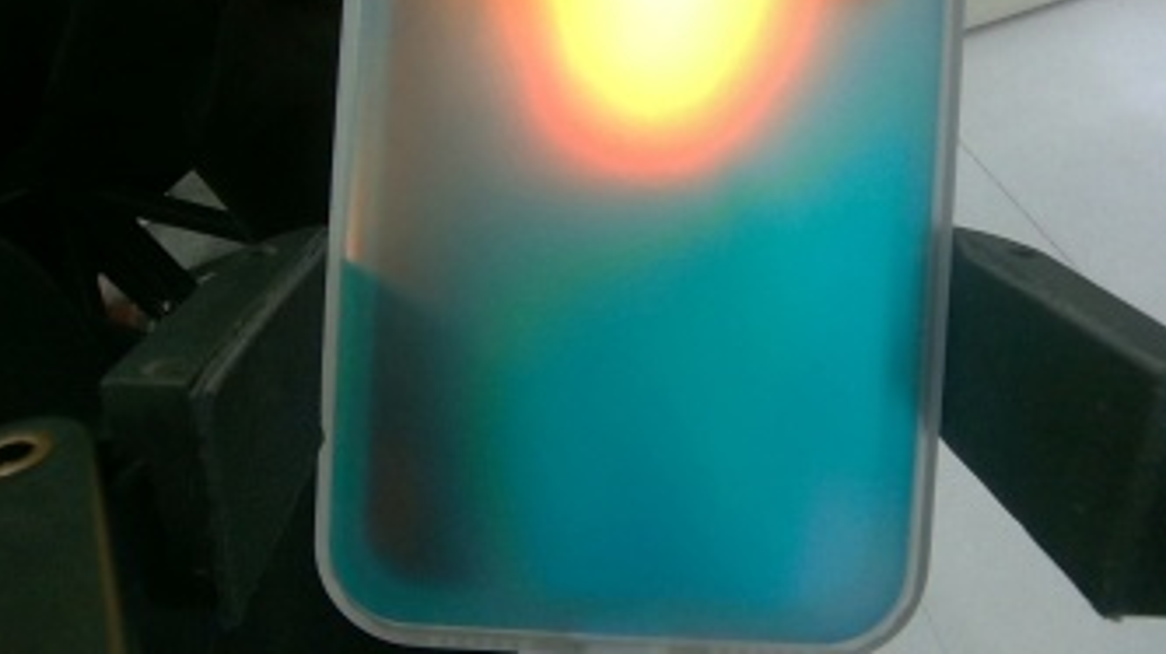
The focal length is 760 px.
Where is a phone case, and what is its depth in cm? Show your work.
Pixel: (639, 229)
Endpoints: (335, 213), (947, 243)
Apparent size = sqrt((947 - 335)**2 + (243 - 213)**2) = 613 px
Real size ~ 6.6 cm
Distance from the camera = focal length * real size / apparent size = 760 * 6.6 / 613 = 8.2 cm
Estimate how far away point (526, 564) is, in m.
0.080
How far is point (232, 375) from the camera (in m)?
0.064
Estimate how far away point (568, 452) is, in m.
0.079
